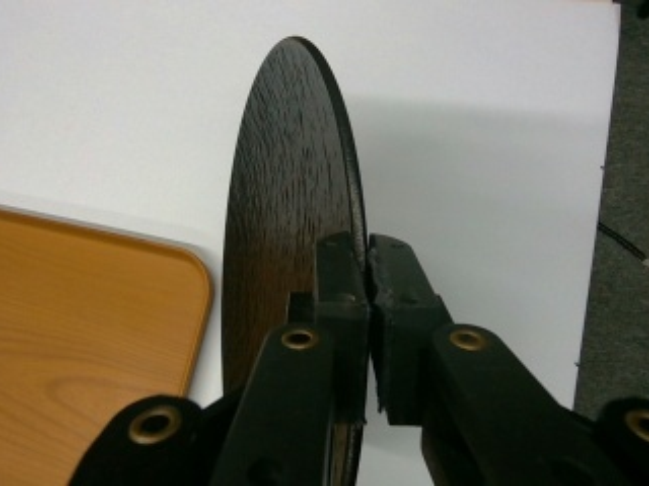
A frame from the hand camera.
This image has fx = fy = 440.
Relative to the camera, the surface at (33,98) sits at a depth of 40.9 centimetres.
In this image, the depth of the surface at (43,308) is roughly 34.7 centimetres.
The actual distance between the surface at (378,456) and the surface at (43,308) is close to 28.0 centimetres.
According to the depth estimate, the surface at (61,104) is 39.9 centimetres from the camera.
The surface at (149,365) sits 31.4 centimetres from the camera.
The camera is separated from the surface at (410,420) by 7.9 centimetres.
